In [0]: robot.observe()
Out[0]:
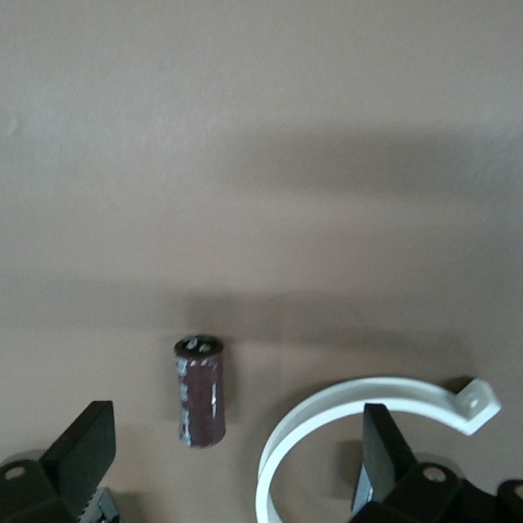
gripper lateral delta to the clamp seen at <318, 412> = Right: 4 centimeters
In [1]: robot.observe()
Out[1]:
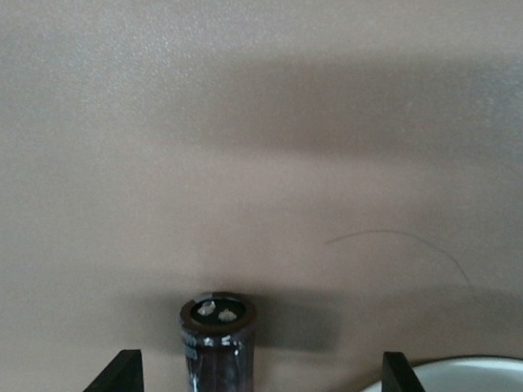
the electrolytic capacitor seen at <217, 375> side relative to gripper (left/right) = Left
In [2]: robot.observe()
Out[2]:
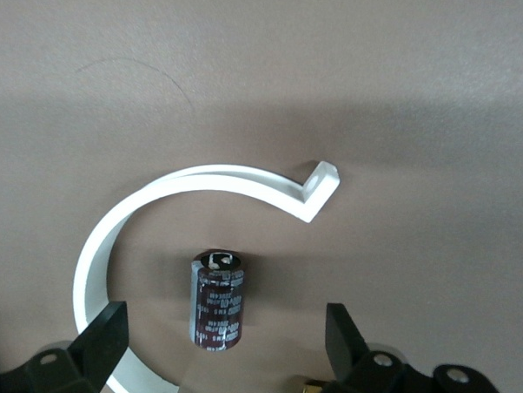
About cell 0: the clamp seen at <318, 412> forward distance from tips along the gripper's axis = 9 centimeters
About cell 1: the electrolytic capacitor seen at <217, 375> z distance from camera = 15 centimeters
